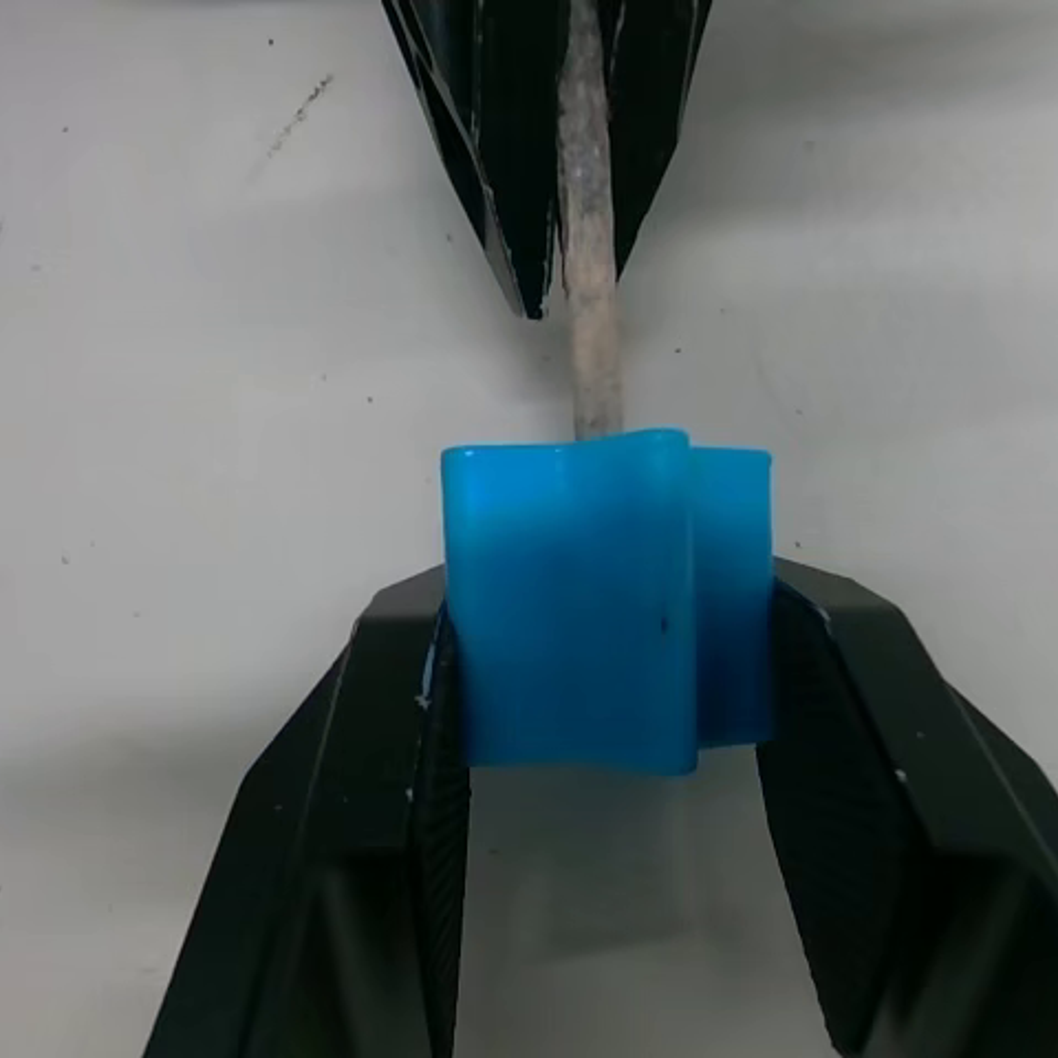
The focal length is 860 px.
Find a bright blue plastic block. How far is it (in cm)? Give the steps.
Location: (605, 560)
Endpoints: (605, 440), (612, 766)
Size in the image = √((612 − 605)² + (766 − 440)²) = 326 px
Physical size ≈ 2.8 cm
Depth = focal length × physical size ÷ size in the image = 860 × 2.8 ÷ 326 = 7.4 cm
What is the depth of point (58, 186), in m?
0.114
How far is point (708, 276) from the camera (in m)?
0.115
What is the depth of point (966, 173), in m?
0.122
